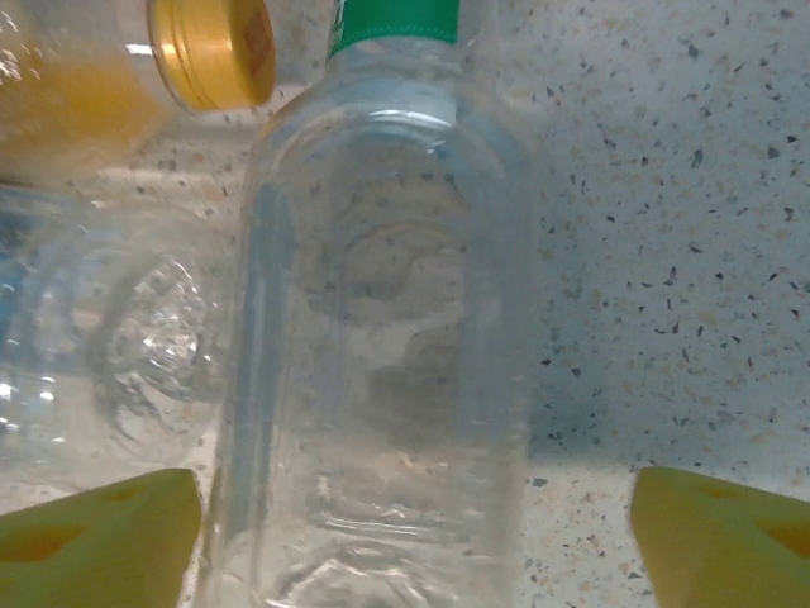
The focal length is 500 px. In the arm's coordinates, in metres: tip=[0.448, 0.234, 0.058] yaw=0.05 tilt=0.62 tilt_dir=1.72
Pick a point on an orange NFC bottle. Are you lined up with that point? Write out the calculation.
Orange NFC bottle: at (99, 72)
Going straight down, the gripper lands at: (424, 460)
Gap right in the picture ~ -0.072 m
Gap up in the picture ~ 0.093 m
Picture right, in the arm's axes = (cos(yaw), sin(yaw)) = (cos(0.05), sin(0.05)) = (0.999, 0.050)
Picture up, in the arm's axes = (-sin(yaw), cos(yaw)) = (-0.050, 0.999)
Move = gap right * picture right + gap up * picture up = -0.072 * (0.999, 0.050) + 0.093 * (-0.050, 0.999) = (-0.077, 0.089) m
Goal = tip + move = (0.448, 0.234) + (-0.077, 0.089) = (0.371, 0.323) m
Length of the move = sqrt((-0.077)**2 + 0.089**2) = 0.118 m
Lined up (within 0.02 m)? 0.118 >= 0.02, so no
